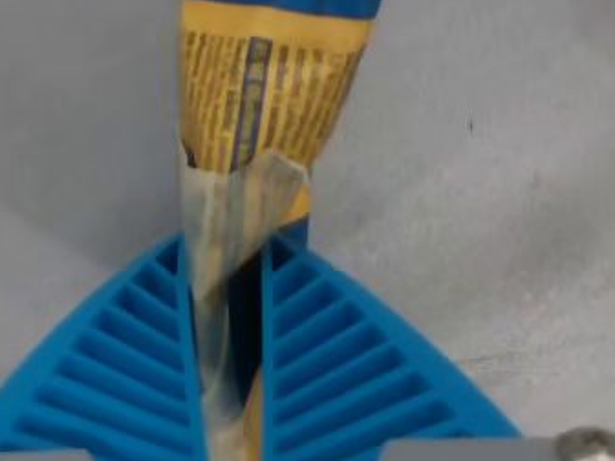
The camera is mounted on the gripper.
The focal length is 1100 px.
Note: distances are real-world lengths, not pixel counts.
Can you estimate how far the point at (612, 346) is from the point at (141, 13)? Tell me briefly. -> Roughly 11.4 centimetres.
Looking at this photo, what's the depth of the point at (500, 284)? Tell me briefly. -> 22.0 centimetres or so.
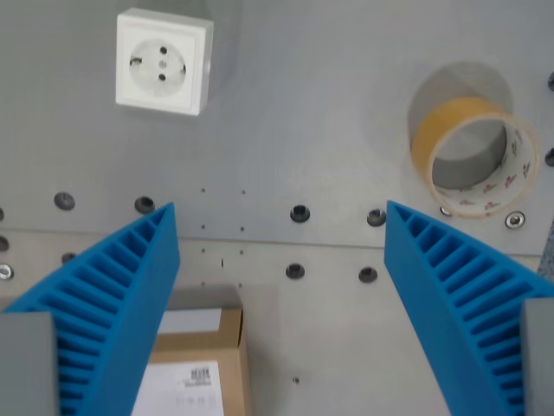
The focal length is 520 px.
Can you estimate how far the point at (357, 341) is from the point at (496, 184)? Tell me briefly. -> Roughly 20.8 centimetres.
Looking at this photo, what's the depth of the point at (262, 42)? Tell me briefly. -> 41.4 centimetres or so.
